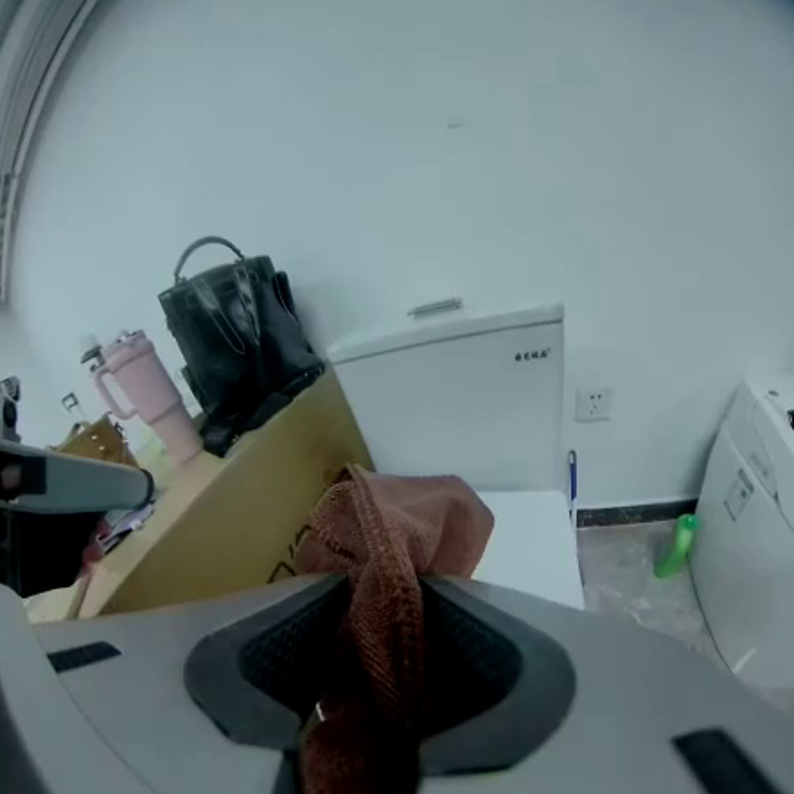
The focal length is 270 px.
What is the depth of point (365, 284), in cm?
53.4
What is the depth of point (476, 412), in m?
0.399
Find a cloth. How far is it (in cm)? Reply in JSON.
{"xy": [381, 530], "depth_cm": 10.1}
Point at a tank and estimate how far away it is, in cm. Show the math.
Pixel: (462, 396)
Edge pixels: (349, 400), (563, 397)
Size in pixels = sqrt((563 - 349)^2 + (400 - 397)^2) = 214 px
Real size: about 33.8 cm
Depth = focal length * real size / size in pixels = 270 * 33.8 / 214 = 42.6 cm
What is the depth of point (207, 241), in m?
0.383
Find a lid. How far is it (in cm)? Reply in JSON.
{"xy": [374, 342], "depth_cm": 38.6}
